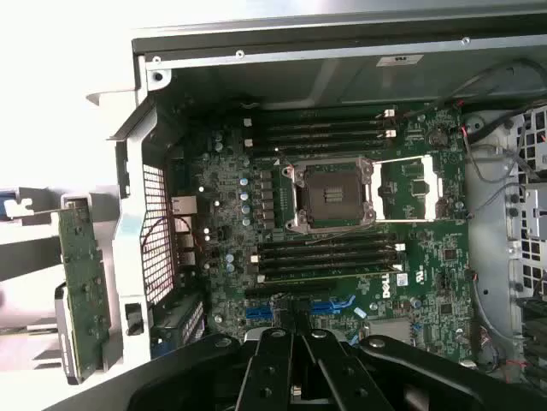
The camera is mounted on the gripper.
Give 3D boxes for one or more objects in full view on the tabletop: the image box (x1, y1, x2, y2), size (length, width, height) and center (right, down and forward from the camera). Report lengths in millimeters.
- green circuit board card: [58, 200, 110, 378], [157, 13, 76], [-176, 75, 325] mm

